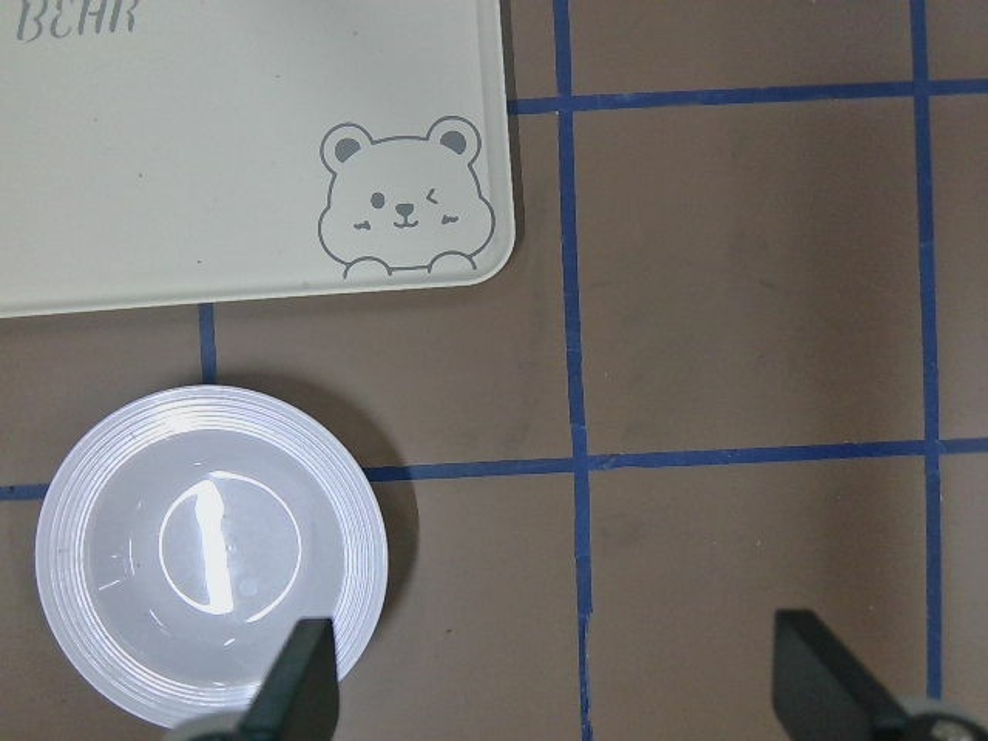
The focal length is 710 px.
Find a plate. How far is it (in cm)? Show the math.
Pixel: (210, 521)
Opposite edges: (42, 600), (372, 496)
Apparent size = sqrt((372 - 42)**2 + (600 - 496)**2) = 346 px
True size ~ 22.1 cm
Depth = focal length * true size / apparent size = 710 * 22.1 / 346 = 45.3 cm
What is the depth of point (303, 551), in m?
0.475
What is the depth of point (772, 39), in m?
0.470
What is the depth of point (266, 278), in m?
0.473
